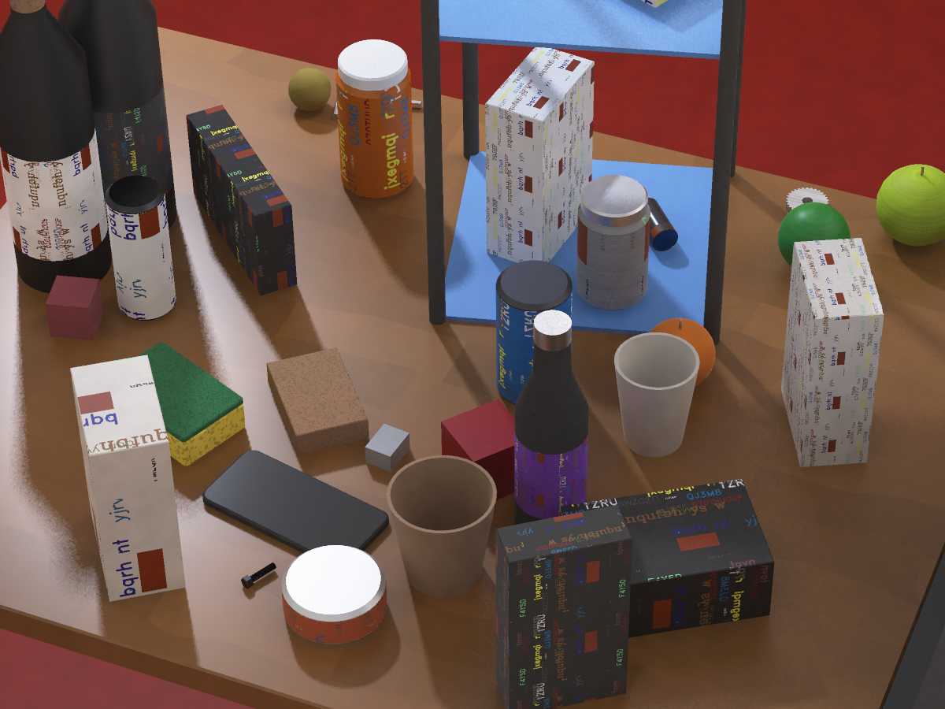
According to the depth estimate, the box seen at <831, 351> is 2.3 metres from the camera.
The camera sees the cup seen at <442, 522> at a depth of 2.3 metres.
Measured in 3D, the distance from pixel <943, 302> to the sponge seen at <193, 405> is 0.7 metres.
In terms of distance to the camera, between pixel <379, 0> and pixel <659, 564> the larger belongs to pixel <379, 0>.
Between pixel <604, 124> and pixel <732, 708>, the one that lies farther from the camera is pixel <604, 124>.
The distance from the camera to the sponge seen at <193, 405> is 2.4 metres.
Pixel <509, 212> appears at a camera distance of 2.6 metres.
